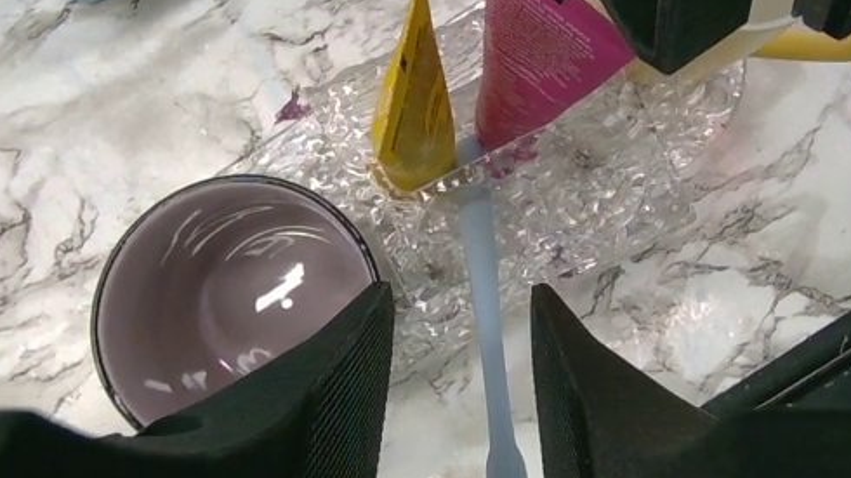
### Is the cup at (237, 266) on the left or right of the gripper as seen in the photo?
left

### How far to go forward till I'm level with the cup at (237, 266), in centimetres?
Approximately 8 cm.

